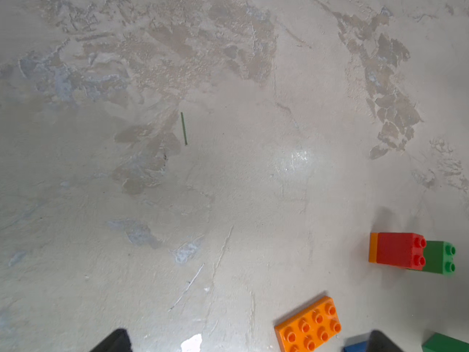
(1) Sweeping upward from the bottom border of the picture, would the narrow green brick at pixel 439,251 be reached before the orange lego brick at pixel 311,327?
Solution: no
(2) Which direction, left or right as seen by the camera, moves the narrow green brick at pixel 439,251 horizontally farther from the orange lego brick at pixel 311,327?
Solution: right
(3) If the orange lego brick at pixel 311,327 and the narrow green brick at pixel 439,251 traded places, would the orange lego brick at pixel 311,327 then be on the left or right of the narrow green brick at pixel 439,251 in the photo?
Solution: right
